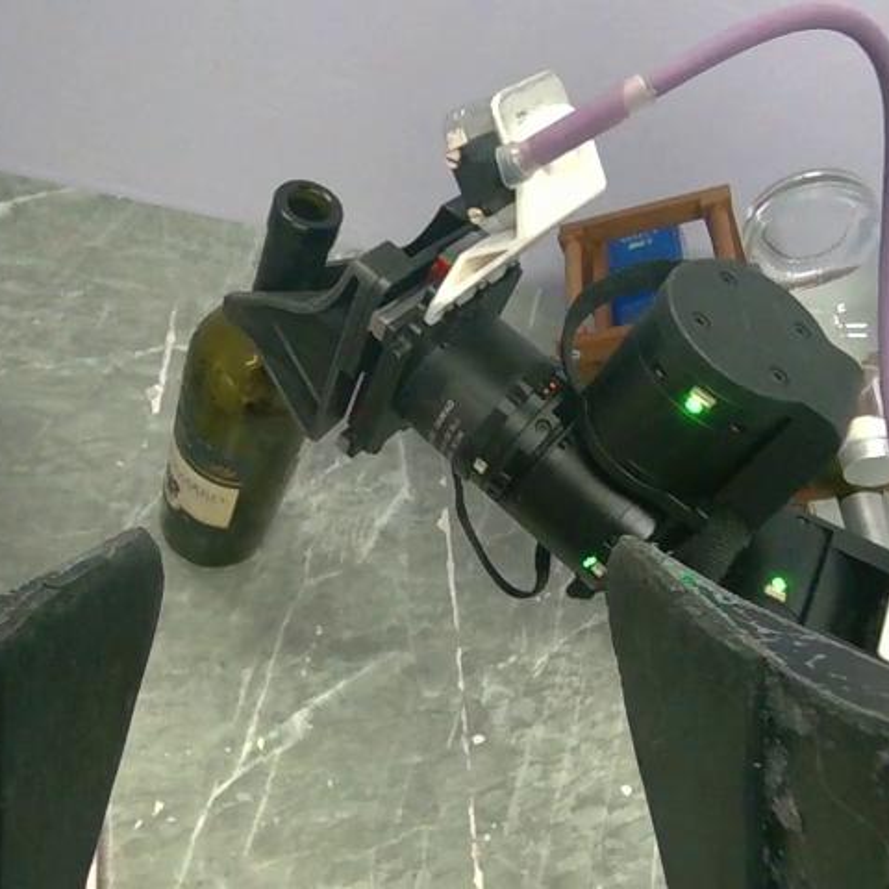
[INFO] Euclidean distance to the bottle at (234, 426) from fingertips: 11 inches.
